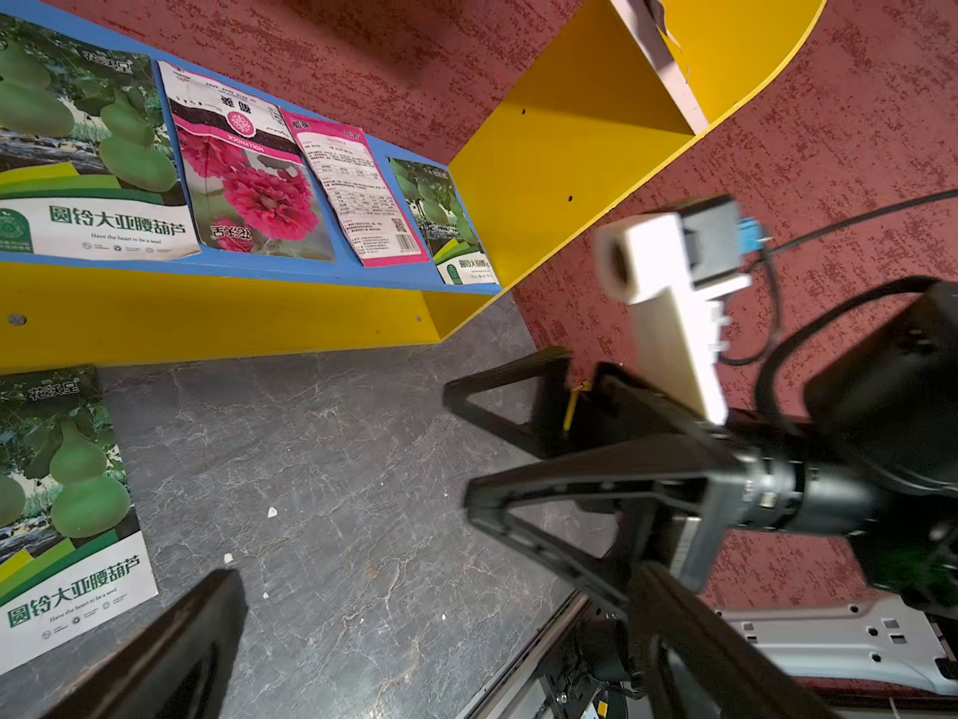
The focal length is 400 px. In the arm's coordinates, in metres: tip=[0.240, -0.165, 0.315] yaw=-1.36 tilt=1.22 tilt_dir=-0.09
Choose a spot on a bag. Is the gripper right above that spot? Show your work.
Bag: pixel (2, 529)
Spot straight below the gripper: (164, 651)
Error right in the picture ≈ -0.116 m
Error up in the picture ≈ 0.057 m
Picture right, in the arm's axes = (cos(yaw), sin(yaw)) = (cos(-1.36), sin(-1.36)) = (0.209, -0.978)
Picture up, in the arm's axes = (-sin(yaw), cos(yaw)) = (0.978, 0.209)
Move = error right × picture right + error up × picture up = -0.116 × (0.209, -0.978) + 0.057 × (0.978, 0.209) = (0.032, 0.125) m
Target = tip + move = (0.240, -0.165) + (0.032, 0.125) = (0.272, -0.040) m
Distance to move = √(0.032² + 0.125²) = 0.129 m
Lined up (within 0.02 m)? 0.129 ≥ 0.02, so no
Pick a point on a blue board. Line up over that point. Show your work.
Blue board: pixel (251, 264)
Spot straight below the gripper: (164, 651)
Error right in the picture ≈ -0.046 m (measured parallel to the ground, though from here the point appears right of the landing spot)
Error up in the picture ≈ 0.214 m
Picture right, in the arm's axes = (cos(yaw), sin(yaw)) = (cos(-1.36), sin(-1.36)) = (0.209, -0.978)
Picture up, in the arm's axes = (-sin(yaw), cos(yaw)) = (0.978, 0.209)
Move = error right × picture right + error up × picture up = -0.046 × (0.209, -0.978) + 0.214 × (0.978, 0.209) = (0.200, 0.090) m
Target = tip + move = (0.240, -0.165) + (0.200, 0.090) = (0.440, -0.075) m
Distance to move = √(0.200² + 0.090²) = 0.219 m
Lined up already (within 0.02 m)? 0.219 ≥ 0.02, so no
